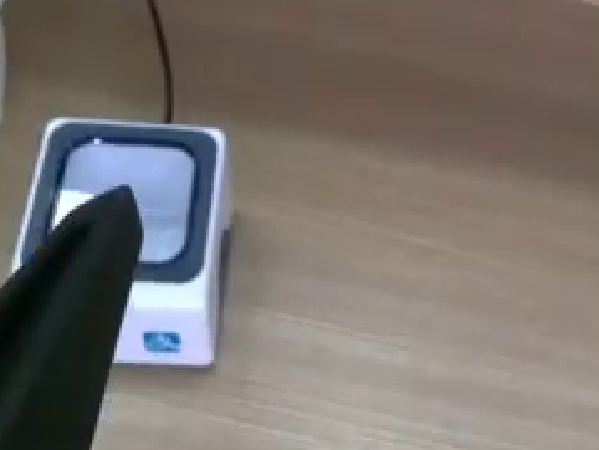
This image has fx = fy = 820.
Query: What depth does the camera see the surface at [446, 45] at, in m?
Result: 0.612
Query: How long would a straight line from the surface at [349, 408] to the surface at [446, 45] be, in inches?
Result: 12.1
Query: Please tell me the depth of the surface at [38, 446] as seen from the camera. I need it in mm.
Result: 88
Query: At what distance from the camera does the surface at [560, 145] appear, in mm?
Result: 560
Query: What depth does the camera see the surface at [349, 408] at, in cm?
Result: 43.3
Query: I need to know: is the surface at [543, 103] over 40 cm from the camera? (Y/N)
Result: Y.
